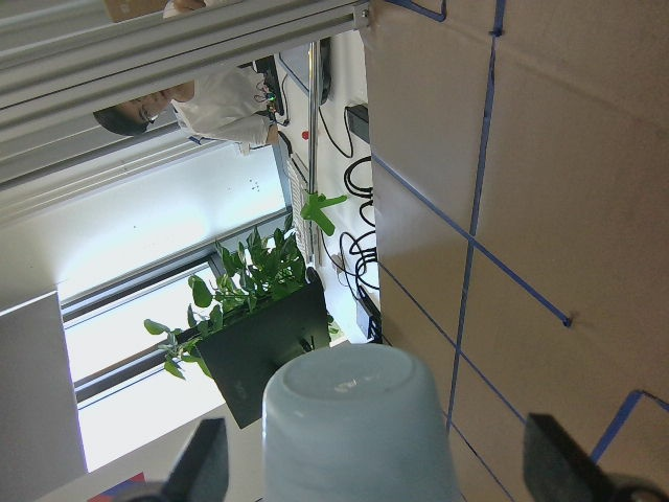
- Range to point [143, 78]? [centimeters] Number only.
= 50.6
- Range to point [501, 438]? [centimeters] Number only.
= 77.3
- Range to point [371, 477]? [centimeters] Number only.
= 15.0
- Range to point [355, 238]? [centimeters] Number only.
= 120.4
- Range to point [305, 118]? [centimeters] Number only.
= 117.3
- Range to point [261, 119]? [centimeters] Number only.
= 170.6
